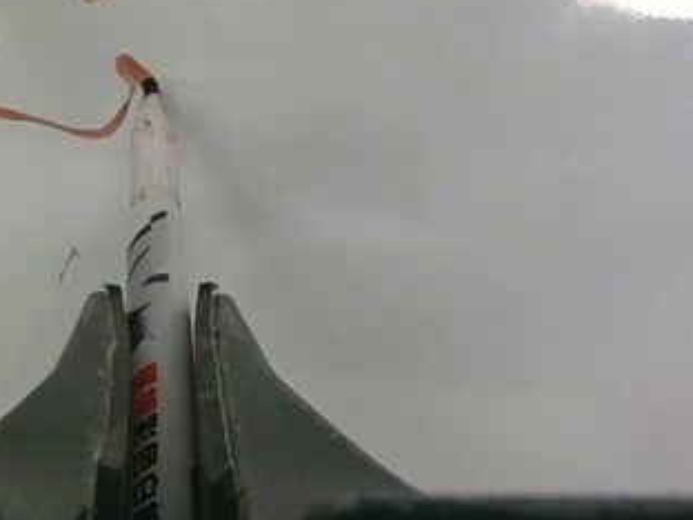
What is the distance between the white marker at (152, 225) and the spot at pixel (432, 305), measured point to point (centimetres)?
7.0
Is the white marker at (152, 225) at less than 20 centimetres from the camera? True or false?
true
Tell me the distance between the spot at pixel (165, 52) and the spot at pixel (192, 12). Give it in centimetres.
1.0
